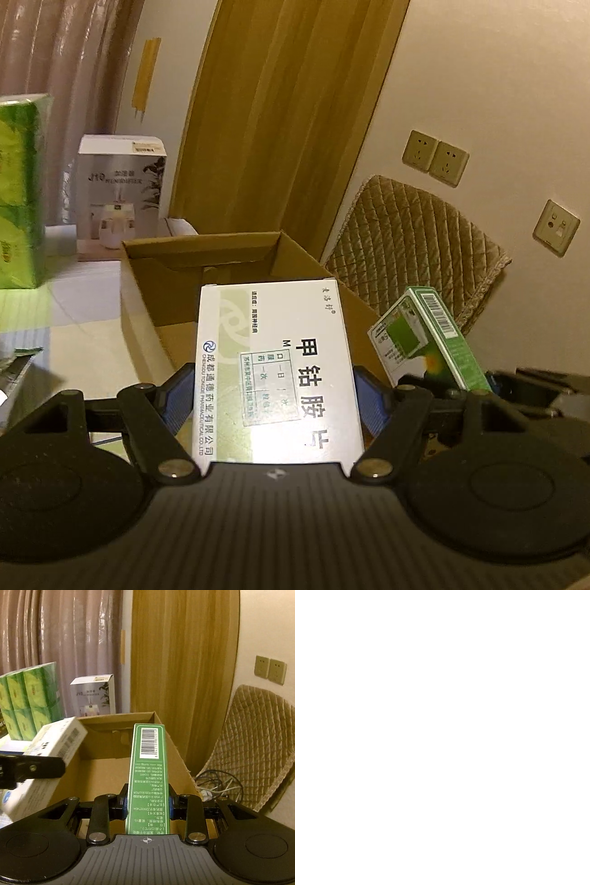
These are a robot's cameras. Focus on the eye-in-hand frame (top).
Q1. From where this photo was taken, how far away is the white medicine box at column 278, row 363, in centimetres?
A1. I'd estimate 14.0 centimetres.

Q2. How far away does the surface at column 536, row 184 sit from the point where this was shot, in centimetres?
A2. The depth is 54.4 centimetres.

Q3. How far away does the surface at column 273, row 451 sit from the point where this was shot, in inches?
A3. 4.7 inches, roughly.

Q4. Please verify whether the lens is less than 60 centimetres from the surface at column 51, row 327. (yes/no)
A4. yes

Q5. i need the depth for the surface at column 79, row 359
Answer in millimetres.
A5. Maybe 323 millimetres.

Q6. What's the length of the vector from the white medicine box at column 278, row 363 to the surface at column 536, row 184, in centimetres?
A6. I'd say 70.0 centimetres.

